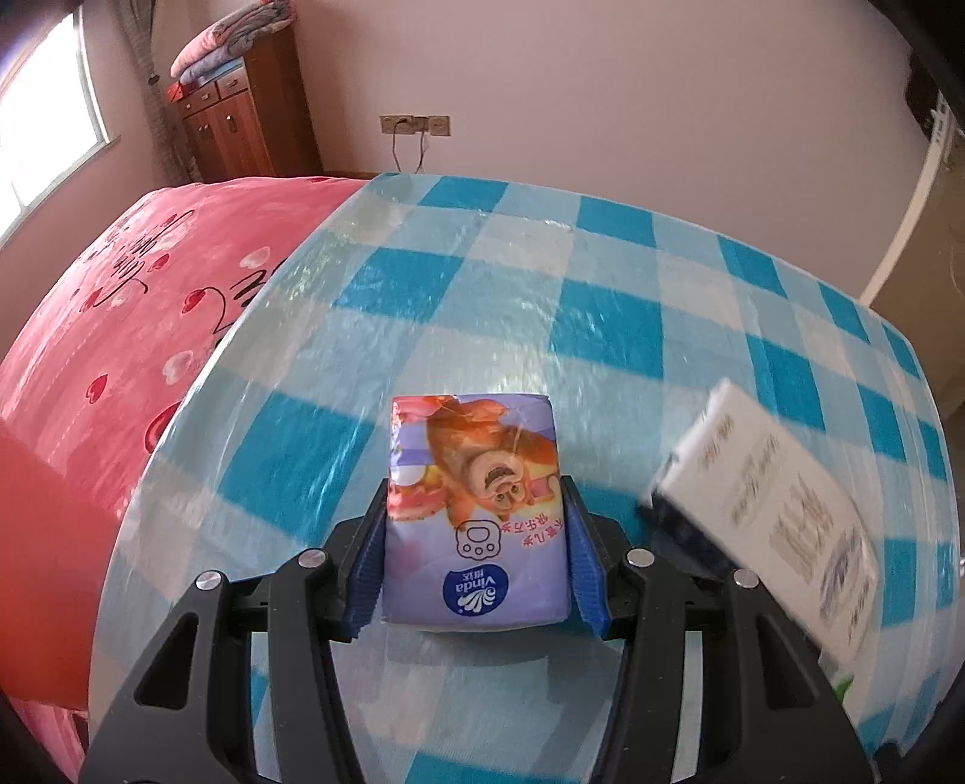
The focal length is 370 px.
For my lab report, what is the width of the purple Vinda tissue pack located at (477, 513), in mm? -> 50
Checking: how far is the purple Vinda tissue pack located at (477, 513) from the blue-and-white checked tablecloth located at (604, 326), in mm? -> 118
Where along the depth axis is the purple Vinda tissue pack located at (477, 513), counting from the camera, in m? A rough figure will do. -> 0.10
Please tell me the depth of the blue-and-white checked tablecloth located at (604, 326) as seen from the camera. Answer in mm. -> 174
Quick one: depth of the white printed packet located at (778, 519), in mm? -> 88
